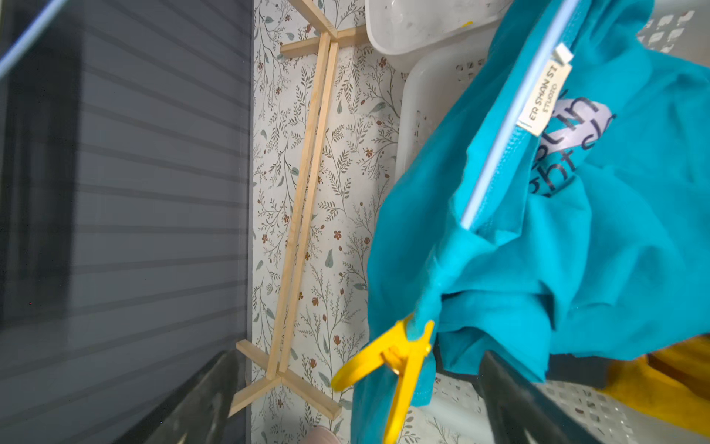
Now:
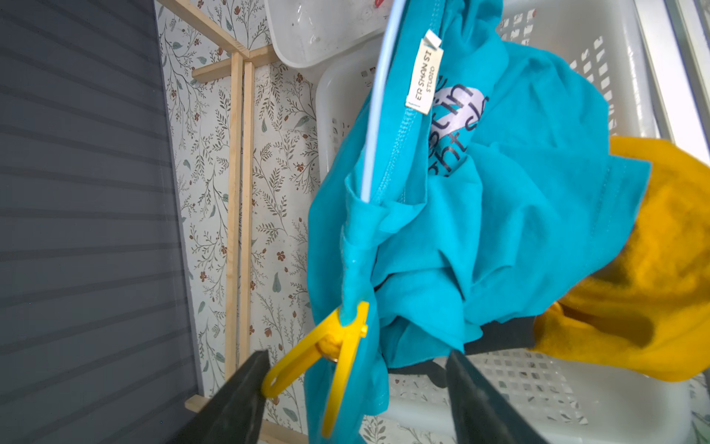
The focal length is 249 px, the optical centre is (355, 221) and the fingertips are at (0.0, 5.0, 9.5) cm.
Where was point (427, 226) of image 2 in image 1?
[526, 251]
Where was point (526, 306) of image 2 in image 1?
[615, 349]
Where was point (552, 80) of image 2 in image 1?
[704, 102]
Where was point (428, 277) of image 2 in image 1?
[516, 299]
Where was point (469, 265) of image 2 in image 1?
[569, 297]
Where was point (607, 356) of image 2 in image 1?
[699, 423]
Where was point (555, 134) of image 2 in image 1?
[696, 168]
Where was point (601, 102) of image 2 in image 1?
out of view
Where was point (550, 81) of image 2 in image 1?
[701, 104]
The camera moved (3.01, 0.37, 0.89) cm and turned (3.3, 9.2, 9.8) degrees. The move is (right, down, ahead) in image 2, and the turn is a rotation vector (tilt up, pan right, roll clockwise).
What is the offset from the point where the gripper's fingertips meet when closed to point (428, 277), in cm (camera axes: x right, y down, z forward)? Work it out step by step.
Same point in image 1: (516, 299)
Lens distortion: small
Corrected for the turn = (516, 299) rotated by (-3.3, -9.2, -9.8) degrees = (477, 284)
Parallax in x = 477 − 428 = 49 px
Pixels from centre = 477 − 355 = 122 px
Depth = (focal length × move right − pixels from centre × move ahead) / parallax = (249 × 3.01 − 122 × 0.89) / 49 = (749.49 − 108.58) / 49 = 640.91 / 49 = 13.1 cm
Right of the camera ≈ 3.8 cm
Down from the camera ≈ 2.7 cm
Offset = (right, down, depth) − fingertips = (3.8, 2.7, 13.1) − (0.0, 5.0, 9.5) = (3.8, -2.3, 3.6) cm
Between the fingers? no
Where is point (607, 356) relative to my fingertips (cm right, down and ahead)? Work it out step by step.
Same point in image 1: (699, 423)
Lens distortion: small, but non-square pixels can throw off triangulation
Depth by eye ≈ 17.5 cm
Right of the camera ≈ 17.8 cm
Down from the camera ≈ 8.9 cm
Offset = (right, down, depth) − fingertips = (17.8, 8.9, 17.5) − (0.0, 5.0, 9.5) = (17.8, 3.9, 8.0) cm
Between the fingers? no
